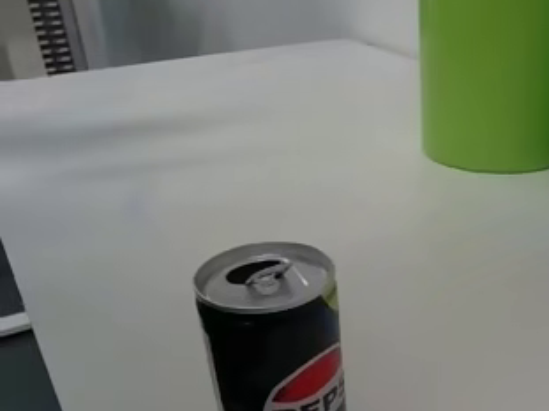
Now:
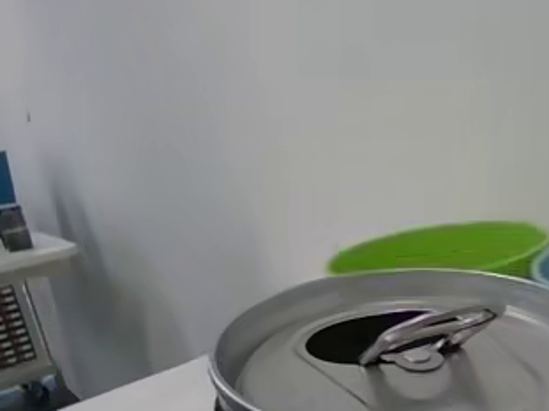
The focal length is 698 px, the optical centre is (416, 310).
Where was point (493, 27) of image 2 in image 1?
out of view
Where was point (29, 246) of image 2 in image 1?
out of view
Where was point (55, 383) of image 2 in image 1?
hidden
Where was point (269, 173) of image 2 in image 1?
out of view
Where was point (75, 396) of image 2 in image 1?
hidden
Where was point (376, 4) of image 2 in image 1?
out of view
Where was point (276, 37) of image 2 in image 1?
out of view
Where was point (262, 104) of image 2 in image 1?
out of view
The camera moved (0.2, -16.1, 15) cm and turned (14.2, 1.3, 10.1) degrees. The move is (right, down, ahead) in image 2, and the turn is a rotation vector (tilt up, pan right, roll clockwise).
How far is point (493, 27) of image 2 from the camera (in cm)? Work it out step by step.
Same point in image 1: out of view, so can't triangulate
Depth by eye: about 60.3 cm
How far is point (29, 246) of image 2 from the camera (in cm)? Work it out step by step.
Same point in image 1: out of view, so can't triangulate
Depth by eye: about 157.8 cm
